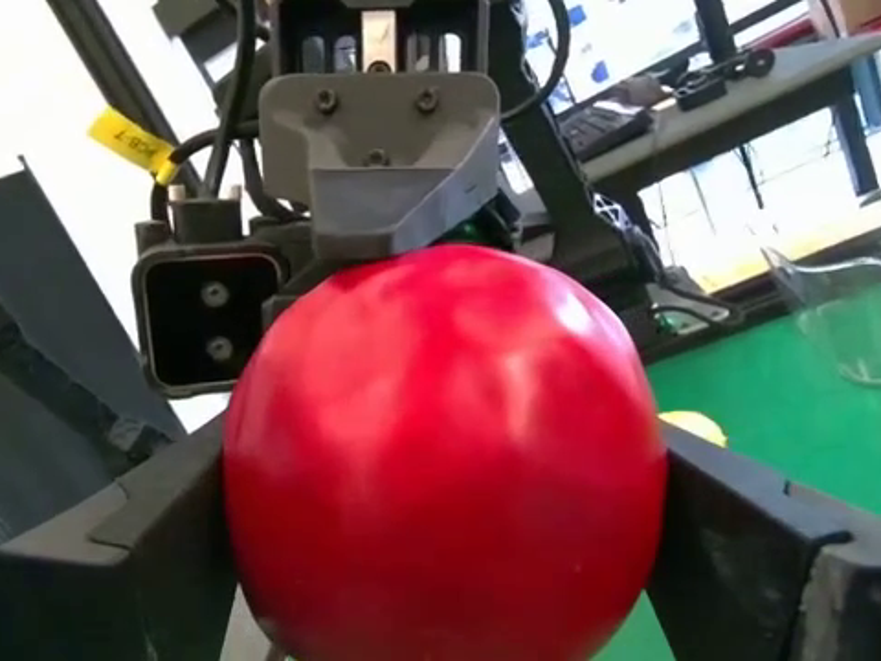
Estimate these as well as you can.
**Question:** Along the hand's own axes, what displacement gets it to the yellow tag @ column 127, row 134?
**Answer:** 0.113 m to the left, 0.046 m up, 0.147 m forward

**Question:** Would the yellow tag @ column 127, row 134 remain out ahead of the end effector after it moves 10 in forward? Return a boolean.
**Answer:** False

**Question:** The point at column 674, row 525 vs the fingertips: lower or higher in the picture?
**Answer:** Lower

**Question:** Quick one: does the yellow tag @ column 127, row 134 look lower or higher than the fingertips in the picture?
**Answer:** Higher

